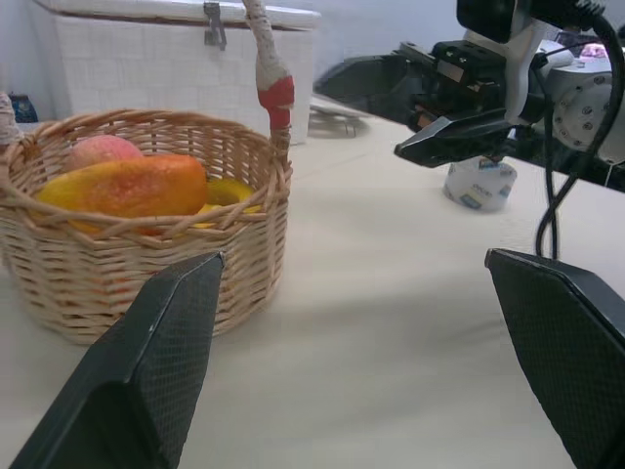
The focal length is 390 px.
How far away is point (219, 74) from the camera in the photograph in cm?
50.3

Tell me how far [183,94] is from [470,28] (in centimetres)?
37.7

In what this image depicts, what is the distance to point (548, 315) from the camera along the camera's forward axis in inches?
2.97

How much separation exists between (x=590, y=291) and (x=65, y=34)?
1.707 ft

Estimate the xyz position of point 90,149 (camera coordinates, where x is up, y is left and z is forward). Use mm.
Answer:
(65, 164, 284)

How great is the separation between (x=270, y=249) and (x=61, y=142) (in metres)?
0.191

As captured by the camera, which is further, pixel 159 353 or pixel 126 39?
pixel 126 39

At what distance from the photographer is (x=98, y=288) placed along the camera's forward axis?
21.5 centimetres

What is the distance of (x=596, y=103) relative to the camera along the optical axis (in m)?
0.244

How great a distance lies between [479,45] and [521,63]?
0.091 feet

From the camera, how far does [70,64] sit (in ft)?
1.403

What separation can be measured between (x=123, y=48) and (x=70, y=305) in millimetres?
340

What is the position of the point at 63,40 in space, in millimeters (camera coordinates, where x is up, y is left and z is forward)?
(213, 269, 416)

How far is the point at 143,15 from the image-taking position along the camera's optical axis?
432mm

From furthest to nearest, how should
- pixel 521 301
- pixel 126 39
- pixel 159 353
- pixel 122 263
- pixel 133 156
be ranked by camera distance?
pixel 126 39 > pixel 133 156 > pixel 122 263 > pixel 521 301 > pixel 159 353

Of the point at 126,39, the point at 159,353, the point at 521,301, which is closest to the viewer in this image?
the point at 159,353

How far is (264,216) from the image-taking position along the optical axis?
230 millimetres

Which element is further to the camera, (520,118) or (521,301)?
(520,118)

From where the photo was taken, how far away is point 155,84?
472 millimetres

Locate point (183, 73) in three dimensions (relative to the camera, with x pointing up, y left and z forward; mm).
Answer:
(204, 161, 481)

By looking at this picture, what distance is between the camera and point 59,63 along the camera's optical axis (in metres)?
0.445

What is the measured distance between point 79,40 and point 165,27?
0.093m

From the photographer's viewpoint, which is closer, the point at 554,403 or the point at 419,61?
the point at 554,403
